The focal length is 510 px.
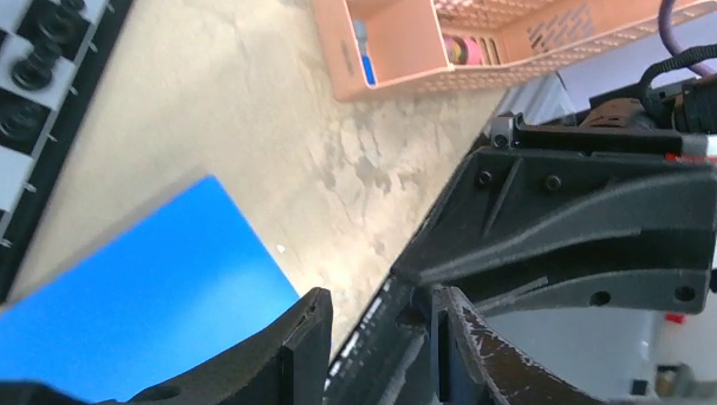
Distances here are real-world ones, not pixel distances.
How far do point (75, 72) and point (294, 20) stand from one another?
200 mm

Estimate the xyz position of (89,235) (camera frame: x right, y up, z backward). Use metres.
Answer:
(-0.161, -0.020, -0.323)

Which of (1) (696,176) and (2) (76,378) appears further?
(2) (76,378)

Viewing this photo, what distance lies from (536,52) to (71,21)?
1.730 ft

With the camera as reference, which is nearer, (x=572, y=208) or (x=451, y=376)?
(x=451, y=376)

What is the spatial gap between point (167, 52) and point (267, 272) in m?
0.17

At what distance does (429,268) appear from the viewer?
0.568ft

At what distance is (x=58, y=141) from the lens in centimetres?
30.8

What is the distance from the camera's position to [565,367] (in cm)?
65.5

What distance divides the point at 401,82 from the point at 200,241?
220mm

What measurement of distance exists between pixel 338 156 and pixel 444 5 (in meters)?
0.21

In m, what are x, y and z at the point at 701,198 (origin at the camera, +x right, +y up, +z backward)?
(0.125, 0.001, -0.172)

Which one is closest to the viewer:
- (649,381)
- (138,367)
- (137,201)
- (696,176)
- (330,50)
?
(696,176)

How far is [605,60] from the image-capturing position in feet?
2.44

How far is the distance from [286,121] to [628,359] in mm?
709

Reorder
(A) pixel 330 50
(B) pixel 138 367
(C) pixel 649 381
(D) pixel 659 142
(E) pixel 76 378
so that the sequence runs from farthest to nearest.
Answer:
(C) pixel 649 381 → (A) pixel 330 50 → (B) pixel 138 367 → (E) pixel 76 378 → (D) pixel 659 142

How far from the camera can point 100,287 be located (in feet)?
1.02

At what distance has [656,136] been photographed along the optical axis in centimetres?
19.3

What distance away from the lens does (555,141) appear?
0.21 m

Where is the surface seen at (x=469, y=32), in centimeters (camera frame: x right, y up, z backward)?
(14.5, 22.0, -64.9)

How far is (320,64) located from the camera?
1.558ft

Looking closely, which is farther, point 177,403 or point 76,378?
point 76,378

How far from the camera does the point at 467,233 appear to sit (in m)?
0.19
